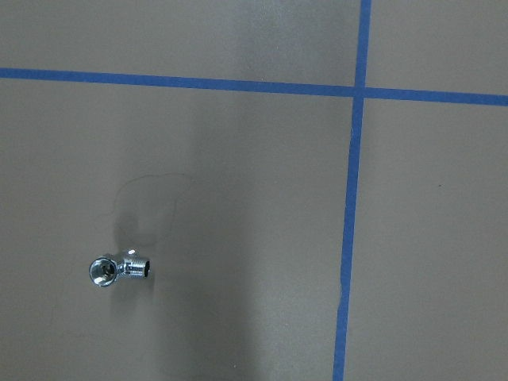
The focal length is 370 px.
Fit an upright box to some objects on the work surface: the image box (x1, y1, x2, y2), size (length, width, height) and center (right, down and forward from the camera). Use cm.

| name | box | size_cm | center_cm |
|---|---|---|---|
| silver metal pipe elbow | [89, 249, 150, 287] | [4.3, 2.5, 5.6] | [-11.4, 6.6, 33.4] |

